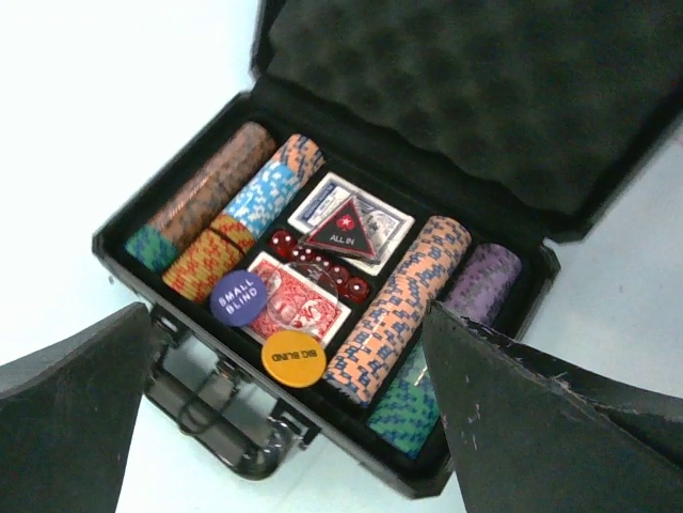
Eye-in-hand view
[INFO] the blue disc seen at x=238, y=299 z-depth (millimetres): 363
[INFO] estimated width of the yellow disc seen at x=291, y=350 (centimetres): 4.7
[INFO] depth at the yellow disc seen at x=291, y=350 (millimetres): 341
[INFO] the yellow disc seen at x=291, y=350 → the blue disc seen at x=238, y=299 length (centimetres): 5.9
